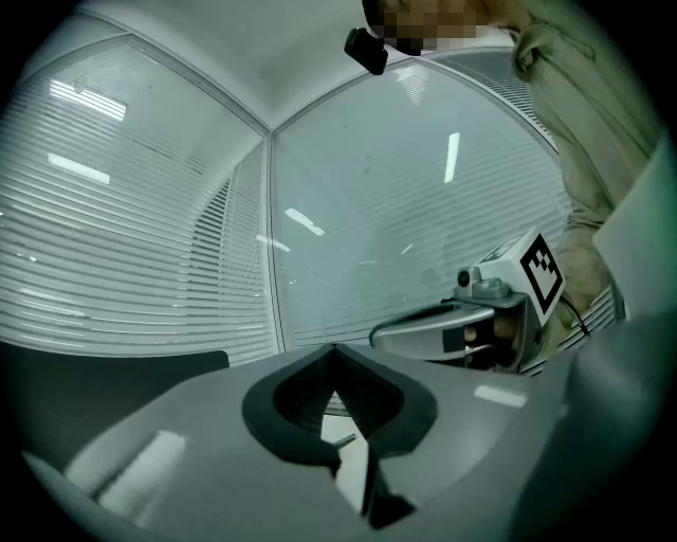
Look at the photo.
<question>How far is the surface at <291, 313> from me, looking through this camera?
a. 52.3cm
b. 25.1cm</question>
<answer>a</answer>
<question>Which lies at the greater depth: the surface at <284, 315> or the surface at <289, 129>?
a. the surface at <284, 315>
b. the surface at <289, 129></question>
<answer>b</answer>
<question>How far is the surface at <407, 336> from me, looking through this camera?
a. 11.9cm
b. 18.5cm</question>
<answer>a</answer>
